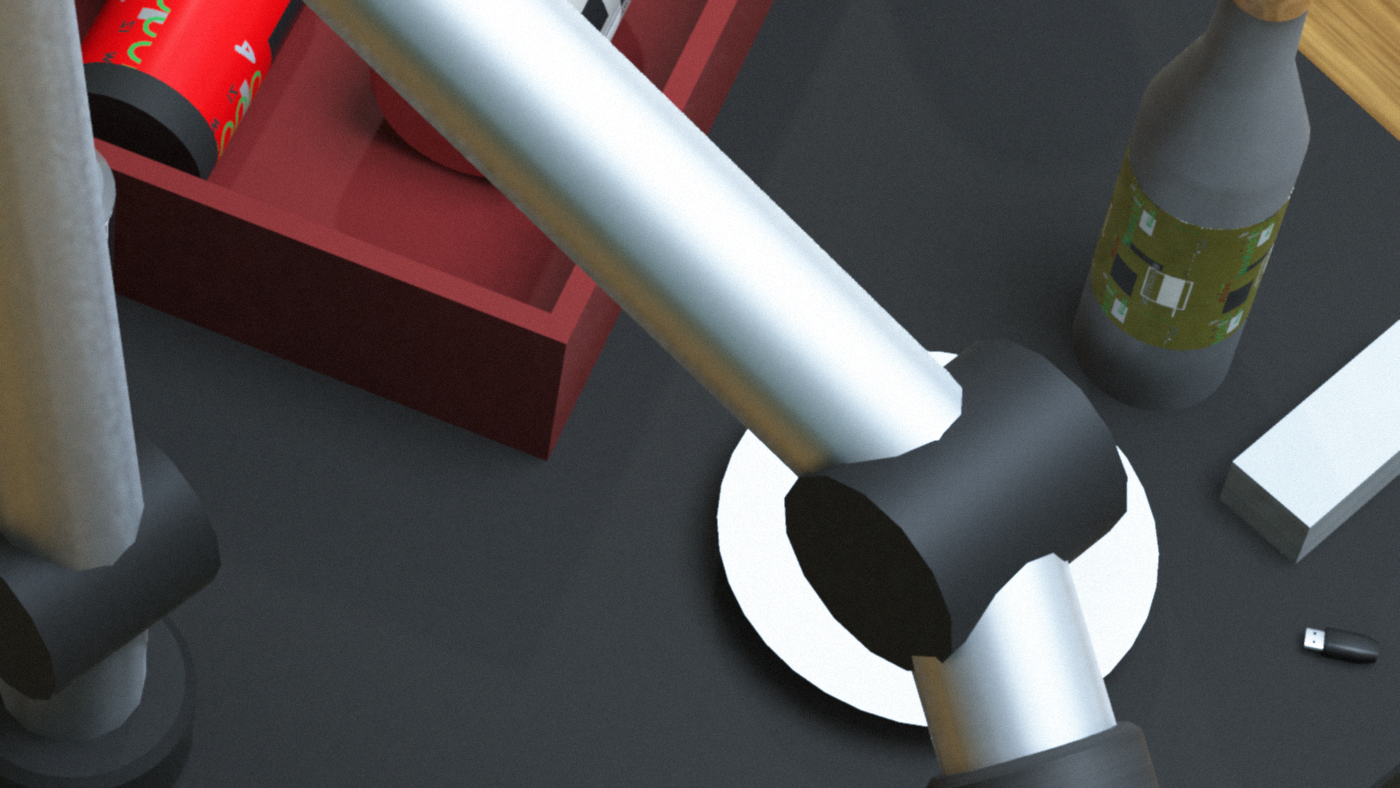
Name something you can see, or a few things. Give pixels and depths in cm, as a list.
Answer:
- plug (1342, 645): 182.6 cm

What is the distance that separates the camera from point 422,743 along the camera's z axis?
1.769m

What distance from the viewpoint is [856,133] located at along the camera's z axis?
6.359 feet

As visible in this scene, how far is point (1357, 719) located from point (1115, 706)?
0.286ft

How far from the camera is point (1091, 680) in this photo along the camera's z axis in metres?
1.389

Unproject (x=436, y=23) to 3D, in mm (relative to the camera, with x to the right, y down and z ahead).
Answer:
(-69, -97, 1344)

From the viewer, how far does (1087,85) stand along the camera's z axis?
1964 millimetres

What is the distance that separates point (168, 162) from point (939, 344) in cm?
29.1

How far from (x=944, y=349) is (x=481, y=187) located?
0.182m

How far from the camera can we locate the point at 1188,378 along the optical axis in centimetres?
186.7

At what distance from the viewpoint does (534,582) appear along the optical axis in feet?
5.941

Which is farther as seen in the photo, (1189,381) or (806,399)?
(1189,381)

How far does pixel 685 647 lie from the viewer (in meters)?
1.803

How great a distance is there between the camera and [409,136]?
1.893m

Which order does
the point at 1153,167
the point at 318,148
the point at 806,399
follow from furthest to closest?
the point at 318,148, the point at 1153,167, the point at 806,399

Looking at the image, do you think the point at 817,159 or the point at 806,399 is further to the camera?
the point at 817,159

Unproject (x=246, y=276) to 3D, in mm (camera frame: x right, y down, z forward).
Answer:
(-161, -42, 1819)

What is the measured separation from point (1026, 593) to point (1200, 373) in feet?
1.638
